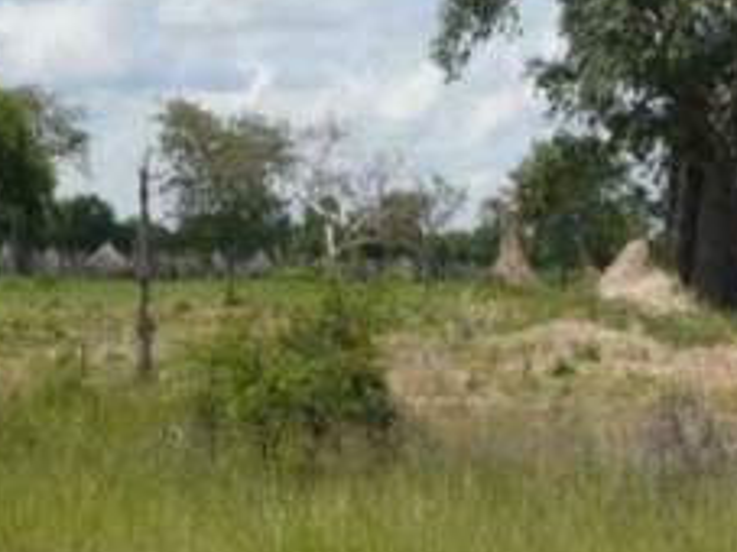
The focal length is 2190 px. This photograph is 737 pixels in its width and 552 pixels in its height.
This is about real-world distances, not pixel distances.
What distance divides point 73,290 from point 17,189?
2761cm

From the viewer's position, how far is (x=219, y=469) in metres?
10.9

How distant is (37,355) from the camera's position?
26.1 metres

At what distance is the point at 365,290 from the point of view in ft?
48.7

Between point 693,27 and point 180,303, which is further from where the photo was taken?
point 180,303

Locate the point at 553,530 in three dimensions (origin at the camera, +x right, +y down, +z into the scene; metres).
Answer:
(0.71, 0.97, 8.43)

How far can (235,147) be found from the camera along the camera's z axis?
72411 millimetres

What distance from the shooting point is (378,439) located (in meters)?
12.7

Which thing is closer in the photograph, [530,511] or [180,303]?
[530,511]

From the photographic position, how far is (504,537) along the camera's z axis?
824 cm

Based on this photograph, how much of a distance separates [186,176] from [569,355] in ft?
157

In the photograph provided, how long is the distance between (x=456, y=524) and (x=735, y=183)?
2853 centimetres

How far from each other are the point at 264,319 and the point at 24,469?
431cm

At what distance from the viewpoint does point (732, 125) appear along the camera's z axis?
3577 centimetres

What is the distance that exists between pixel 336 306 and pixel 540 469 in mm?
3361

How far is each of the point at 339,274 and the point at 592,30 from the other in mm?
20006

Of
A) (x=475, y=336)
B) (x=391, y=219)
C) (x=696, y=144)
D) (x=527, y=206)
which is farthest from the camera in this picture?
(x=391, y=219)

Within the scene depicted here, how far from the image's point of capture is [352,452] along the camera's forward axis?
1228 cm

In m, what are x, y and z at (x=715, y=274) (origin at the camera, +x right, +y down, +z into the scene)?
(5.86, -0.02, 36.75)

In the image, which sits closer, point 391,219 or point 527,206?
point 527,206

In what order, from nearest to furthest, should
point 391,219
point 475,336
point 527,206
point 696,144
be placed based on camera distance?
point 475,336, point 696,144, point 527,206, point 391,219

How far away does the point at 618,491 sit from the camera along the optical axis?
32.7 feet

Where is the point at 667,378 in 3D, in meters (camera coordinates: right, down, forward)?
(3.34, 1.14, 24.49)
